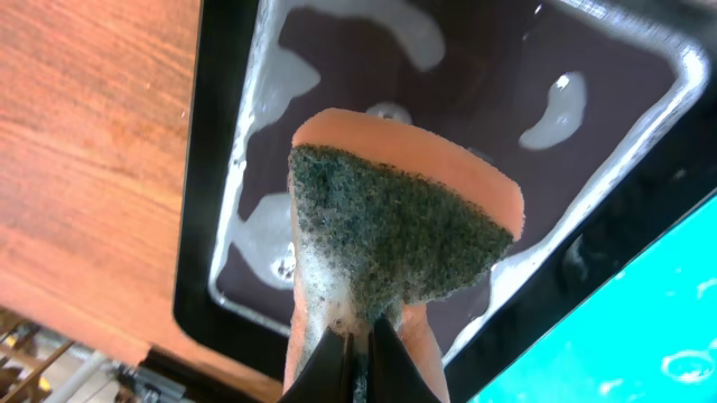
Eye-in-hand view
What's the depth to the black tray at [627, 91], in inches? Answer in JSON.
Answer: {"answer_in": 5.5}
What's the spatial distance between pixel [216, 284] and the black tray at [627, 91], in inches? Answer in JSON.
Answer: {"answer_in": 10.4}
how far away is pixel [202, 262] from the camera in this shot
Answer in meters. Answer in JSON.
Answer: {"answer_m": 0.240}
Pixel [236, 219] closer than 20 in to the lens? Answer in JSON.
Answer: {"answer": true}
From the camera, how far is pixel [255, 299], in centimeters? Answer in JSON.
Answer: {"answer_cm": 26.4}
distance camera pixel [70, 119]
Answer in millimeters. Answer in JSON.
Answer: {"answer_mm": 229}
